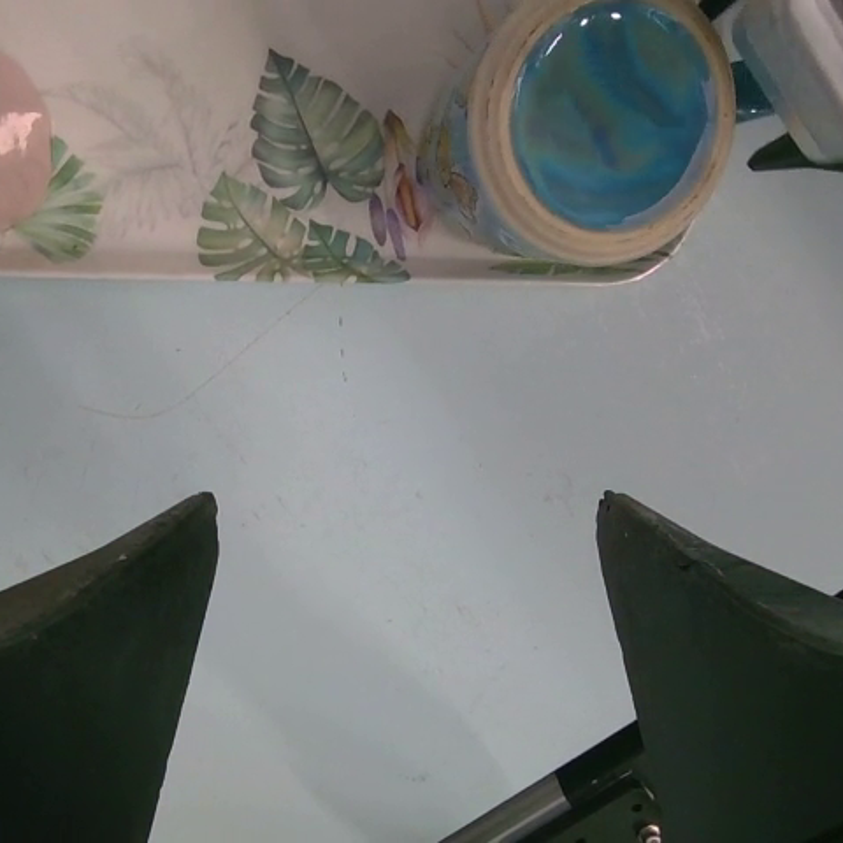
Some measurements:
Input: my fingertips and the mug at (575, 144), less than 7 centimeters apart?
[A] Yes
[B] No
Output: B
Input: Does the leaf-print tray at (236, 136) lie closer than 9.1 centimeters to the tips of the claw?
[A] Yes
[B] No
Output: B
